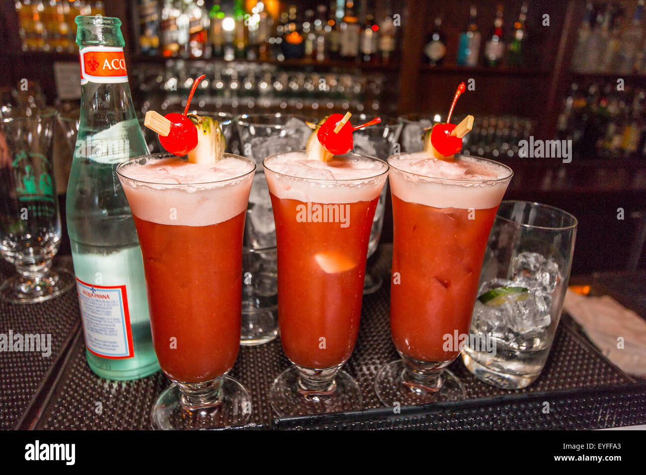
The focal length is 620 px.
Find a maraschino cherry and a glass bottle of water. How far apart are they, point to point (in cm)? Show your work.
Maraschino cherry: at (181, 128), depth ≈ 40.4 cm
Glass bottle of water: at (108, 210), depth ≈ 46.9 cm
Gap in the image plane ≈ 8.6 cm
Depth gap = 46.9 − 40.4 = 6.5 cm
Distance = √(gap in the image plane² + depth gap²) = √(8.6² + 6.5²) = 10.8 cm
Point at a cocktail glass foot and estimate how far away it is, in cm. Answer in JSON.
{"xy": [202, 406], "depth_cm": 46.1}
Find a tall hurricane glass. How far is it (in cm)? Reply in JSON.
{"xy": [193, 281], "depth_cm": 42.4}
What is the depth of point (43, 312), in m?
0.538
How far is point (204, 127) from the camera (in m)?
0.420
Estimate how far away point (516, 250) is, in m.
0.495
